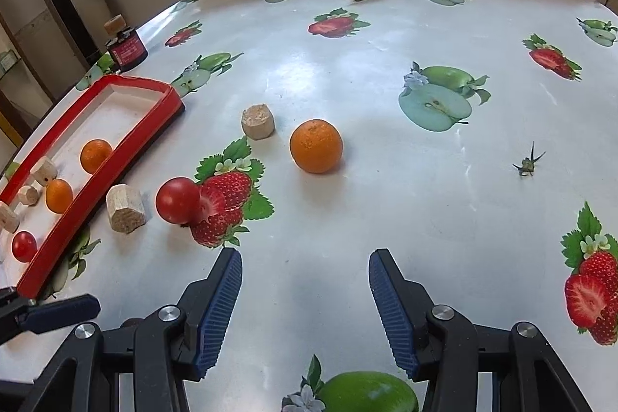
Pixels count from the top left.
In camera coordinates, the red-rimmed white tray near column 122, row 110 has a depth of 32.5 centimetres.
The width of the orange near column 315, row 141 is 3.3 centimetres.
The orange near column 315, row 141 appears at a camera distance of 18.7 centimetres.
